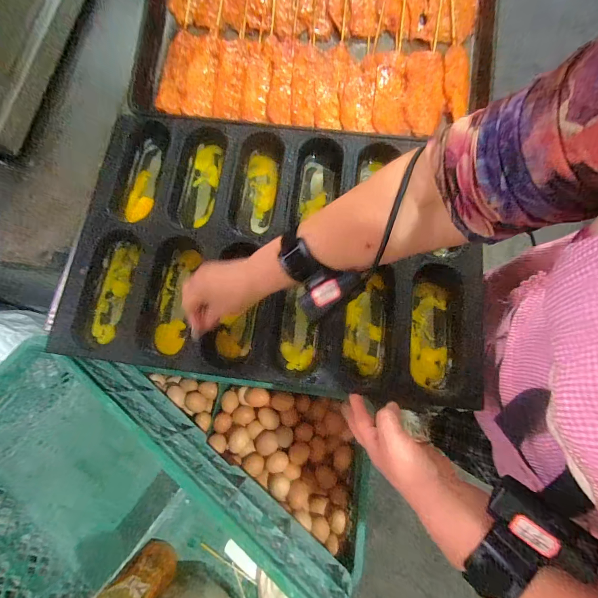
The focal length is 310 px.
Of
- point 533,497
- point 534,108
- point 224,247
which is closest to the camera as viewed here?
point 534,108

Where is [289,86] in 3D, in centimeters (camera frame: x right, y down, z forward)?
(-1.7, -38.4, 56.7)

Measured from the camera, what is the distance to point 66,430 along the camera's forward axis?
619mm

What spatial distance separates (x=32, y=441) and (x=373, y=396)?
665mm

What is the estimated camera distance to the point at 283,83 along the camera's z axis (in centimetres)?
56.5

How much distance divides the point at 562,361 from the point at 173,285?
0.475 metres

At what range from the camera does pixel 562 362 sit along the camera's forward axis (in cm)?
22.0

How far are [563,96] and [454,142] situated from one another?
0.219ft

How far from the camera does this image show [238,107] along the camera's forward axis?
0.564 metres

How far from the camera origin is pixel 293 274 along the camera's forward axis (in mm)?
340

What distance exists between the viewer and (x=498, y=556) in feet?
0.833

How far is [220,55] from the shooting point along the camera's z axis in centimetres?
57.1

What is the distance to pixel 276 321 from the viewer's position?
47.4 centimetres

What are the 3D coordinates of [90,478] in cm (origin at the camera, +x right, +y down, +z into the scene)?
(-39.9, 34.2, 60.1)

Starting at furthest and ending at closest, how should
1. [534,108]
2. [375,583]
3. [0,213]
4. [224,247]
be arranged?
[375,583]
[0,213]
[224,247]
[534,108]

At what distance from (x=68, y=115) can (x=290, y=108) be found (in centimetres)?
45.5

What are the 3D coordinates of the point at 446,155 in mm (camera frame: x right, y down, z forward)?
(114, -112, 244)

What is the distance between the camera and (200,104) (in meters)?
0.563

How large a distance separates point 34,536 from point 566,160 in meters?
0.882

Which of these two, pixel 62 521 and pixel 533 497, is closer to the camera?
pixel 533 497

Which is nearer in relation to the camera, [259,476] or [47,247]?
[47,247]

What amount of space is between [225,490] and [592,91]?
1.989 feet

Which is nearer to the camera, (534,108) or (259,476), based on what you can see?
(534,108)
